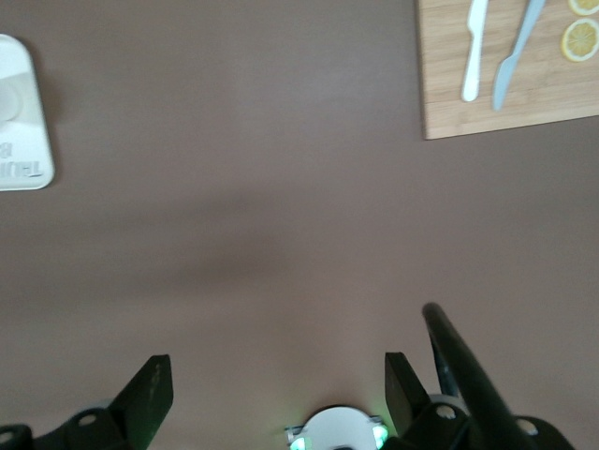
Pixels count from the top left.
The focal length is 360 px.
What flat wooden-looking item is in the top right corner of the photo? A cutting board
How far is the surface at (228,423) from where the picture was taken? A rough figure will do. 690mm
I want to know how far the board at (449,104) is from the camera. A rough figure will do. 554mm
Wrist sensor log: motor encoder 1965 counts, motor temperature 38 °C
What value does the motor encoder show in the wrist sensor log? 1965 counts
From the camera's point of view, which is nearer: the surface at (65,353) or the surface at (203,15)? the surface at (203,15)
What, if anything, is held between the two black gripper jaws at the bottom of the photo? Nothing
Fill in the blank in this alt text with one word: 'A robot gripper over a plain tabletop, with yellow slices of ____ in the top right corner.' Lemon
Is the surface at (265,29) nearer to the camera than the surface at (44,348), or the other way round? the surface at (265,29)
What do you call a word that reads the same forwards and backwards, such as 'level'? A palindrome
